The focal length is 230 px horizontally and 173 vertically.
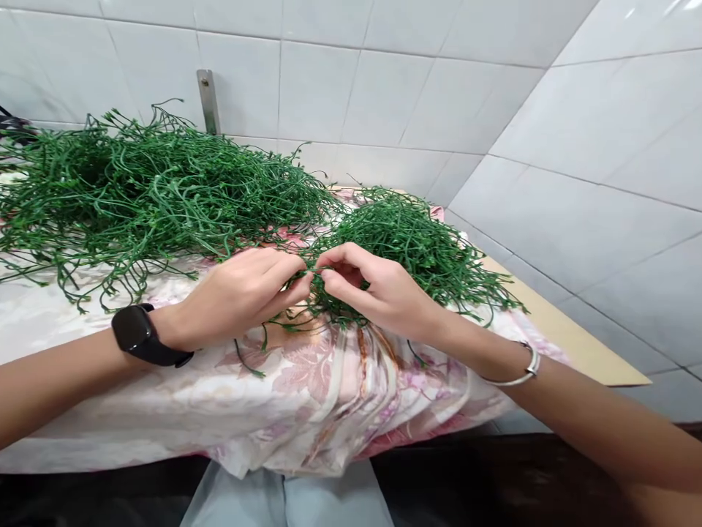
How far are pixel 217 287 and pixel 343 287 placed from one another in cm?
8.8

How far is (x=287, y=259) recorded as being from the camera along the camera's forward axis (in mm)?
157

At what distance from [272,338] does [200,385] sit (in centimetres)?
7.0

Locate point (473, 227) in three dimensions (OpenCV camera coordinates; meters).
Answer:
(0.322, -0.131, 0.715)

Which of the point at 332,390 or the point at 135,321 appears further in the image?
the point at 332,390

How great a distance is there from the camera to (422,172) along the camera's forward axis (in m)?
0.683

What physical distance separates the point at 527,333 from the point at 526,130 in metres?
0.612

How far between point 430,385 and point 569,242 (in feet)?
1.676

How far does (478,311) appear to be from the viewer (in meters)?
0.305

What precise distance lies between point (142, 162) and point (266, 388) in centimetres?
35.9

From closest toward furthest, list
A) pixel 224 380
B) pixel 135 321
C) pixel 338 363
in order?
1. pixel 135 321
2. pixel 224 380
3. pixel 338 363

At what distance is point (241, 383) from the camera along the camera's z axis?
0.167m

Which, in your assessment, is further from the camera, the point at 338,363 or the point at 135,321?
the point at 338,363

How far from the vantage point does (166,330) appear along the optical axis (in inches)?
5.35

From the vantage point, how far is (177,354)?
13.8 cm

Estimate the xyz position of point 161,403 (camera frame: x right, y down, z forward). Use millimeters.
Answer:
(-139, 138, 148)

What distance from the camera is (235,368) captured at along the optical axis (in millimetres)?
174

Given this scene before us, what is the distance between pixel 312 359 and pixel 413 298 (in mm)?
107

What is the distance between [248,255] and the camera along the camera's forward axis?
0.165 m

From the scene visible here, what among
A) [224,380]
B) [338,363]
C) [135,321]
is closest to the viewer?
[135,321]

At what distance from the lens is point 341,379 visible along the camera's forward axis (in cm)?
19.1

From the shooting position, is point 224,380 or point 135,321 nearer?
point 135,321

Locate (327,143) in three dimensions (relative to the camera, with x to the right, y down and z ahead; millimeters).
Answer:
(-57, -383, 547)
